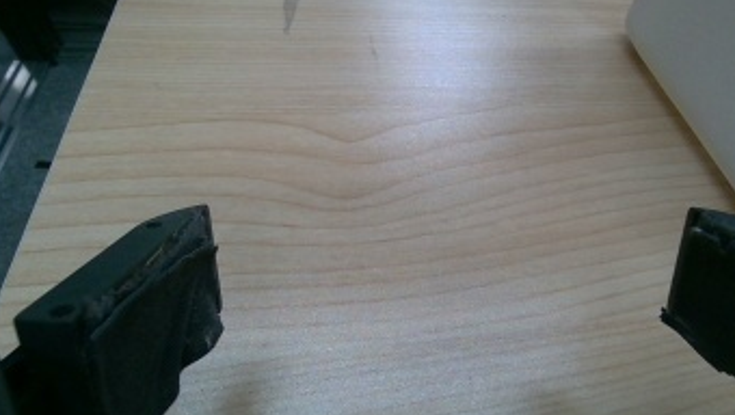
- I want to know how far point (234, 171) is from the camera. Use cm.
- Its depth is about 14.5 centimetres.
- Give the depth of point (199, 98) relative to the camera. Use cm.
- Roughly 16.5 centimetres from the viewpoint.
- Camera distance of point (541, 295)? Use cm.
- It's about 12.3 centimetres away.
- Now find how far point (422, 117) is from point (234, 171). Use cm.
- About 6.6 centimetres apart.
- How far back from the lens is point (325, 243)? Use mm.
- Somewhere near 130 millimetres.
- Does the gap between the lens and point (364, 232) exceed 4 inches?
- Yes.
